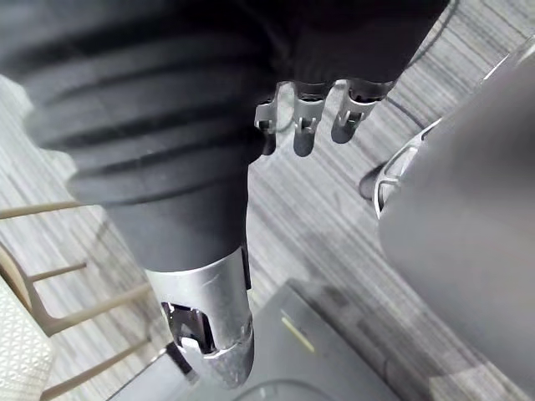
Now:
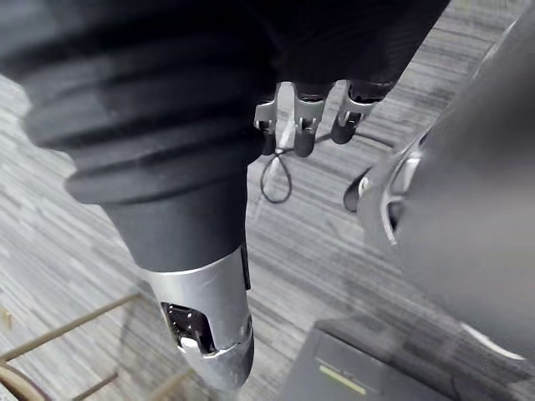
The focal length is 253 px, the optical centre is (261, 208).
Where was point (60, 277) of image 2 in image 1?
[46, 156]
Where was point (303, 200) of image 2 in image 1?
[320, 163]
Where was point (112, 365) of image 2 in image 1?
[82, 255]
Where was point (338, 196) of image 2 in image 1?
[357, 174]
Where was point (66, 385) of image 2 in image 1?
[30, 258]
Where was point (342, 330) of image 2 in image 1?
[309, 293]
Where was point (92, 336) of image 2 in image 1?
[68, 222]
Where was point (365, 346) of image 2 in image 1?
[324, 312]
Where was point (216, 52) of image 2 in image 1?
on the gripper
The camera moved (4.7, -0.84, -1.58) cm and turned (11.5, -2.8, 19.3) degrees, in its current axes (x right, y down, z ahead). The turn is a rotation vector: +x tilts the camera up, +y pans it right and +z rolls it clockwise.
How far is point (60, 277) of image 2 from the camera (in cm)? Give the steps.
Same point in image 1: (46, 156)
Lens distortion: small
Without the rotation = (46, 156) rotated by (-11.5, 2.8, -19.3) degrees = (68, 277)
Shift in x = 68 - 60 = 8 px, too small to triangulate
Depth ≈ 110.1 cm
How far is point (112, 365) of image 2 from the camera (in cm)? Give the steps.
Same point in image 1: (82, 255)
Lens distortion: small
Without the rotation = (82, 255) rotated by (-11.5, 2.8, -19.3) degrees = (121, 366)
Shift in x = 121 - 112 = 9 px, too small to triangulate
Depth ≈ 101.1 cm
